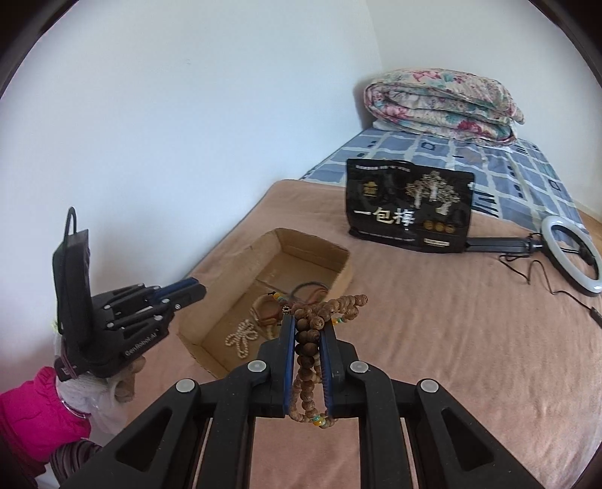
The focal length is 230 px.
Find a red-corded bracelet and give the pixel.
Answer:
(265, 312)

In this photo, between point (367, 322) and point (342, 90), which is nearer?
point (367, 322)

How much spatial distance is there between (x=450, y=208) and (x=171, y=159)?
541mm

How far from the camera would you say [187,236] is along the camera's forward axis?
0.481 m

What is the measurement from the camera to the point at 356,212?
410 millimetres

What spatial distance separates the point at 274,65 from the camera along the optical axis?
1.593 ft

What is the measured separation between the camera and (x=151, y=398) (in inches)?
11.52

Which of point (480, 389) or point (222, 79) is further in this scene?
point (222, 79)

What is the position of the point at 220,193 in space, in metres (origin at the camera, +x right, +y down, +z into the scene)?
(-0.201, -0.166, 0.521)

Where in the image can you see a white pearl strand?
(241, 339)

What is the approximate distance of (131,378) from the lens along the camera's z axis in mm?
168

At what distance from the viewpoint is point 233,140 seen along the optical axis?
496 millimetres

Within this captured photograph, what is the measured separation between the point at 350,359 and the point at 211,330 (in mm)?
342

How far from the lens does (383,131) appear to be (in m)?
0.913

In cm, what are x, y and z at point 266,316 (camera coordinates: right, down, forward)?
(-5.9, 8.9, 36.2)

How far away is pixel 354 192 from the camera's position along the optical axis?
0.400m

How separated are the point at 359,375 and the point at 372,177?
37.4 centimetres

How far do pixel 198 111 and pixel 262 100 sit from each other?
0.202 metres

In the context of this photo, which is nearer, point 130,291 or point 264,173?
point 130,291
